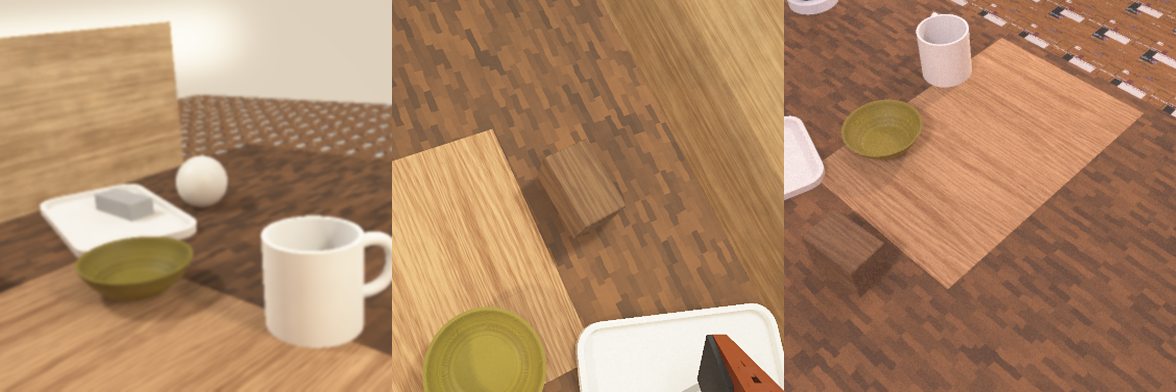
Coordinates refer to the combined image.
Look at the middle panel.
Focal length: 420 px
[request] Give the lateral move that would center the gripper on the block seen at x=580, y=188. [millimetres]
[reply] 17 to the right
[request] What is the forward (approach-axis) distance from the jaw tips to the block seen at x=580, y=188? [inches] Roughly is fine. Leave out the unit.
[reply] 12
